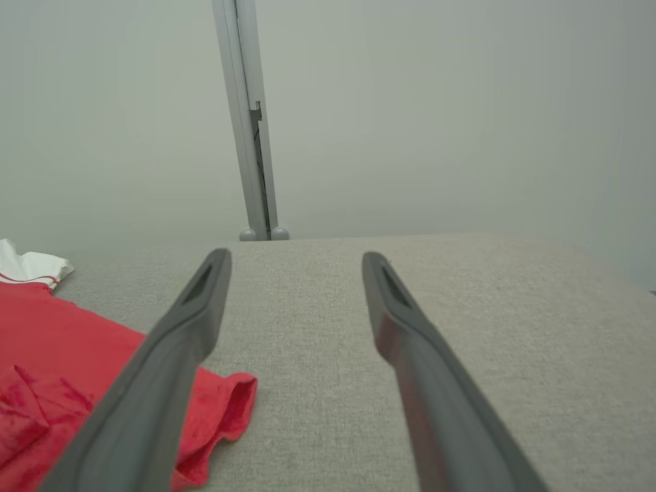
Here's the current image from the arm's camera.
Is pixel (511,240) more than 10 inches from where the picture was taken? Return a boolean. true
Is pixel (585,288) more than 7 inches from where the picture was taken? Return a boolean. true
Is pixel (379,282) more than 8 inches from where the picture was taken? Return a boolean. false
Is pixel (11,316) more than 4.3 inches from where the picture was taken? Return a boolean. true
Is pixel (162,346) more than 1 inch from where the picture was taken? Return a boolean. true
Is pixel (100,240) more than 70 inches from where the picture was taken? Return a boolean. false
